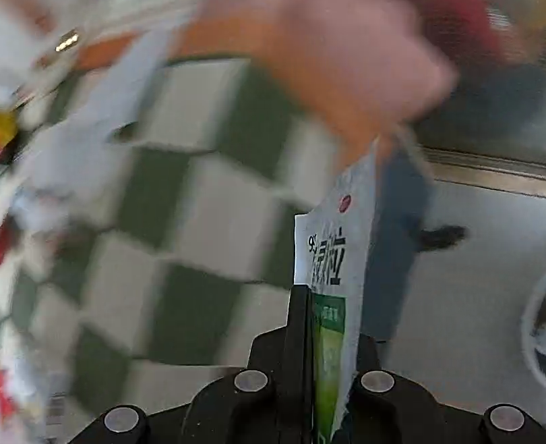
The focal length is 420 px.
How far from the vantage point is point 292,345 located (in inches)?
3.68

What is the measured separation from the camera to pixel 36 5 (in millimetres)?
373

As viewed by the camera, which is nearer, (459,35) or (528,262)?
(459,35)

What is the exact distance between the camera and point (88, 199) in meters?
0.347

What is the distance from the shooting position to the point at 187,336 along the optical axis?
0.301 meters

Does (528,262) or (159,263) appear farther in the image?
(528,262)

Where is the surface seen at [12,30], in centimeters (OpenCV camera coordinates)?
(-31.0, -21.2, 37.8)

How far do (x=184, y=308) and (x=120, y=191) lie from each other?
4.18 inches

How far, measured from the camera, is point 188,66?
31.1 centimetres

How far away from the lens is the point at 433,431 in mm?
62

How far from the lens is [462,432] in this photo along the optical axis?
66 millimetres

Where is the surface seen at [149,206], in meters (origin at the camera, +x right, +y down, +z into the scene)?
(-0.092, -0.011, 0.301)

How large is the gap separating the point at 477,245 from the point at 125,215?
786 millimetres

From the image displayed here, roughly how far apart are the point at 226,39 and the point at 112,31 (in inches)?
7.88

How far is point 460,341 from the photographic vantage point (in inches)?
32.48

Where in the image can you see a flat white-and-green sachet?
(338, 260)

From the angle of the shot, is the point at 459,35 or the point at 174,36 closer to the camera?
the point at 174,36

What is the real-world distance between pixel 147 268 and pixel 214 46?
0.567 feet
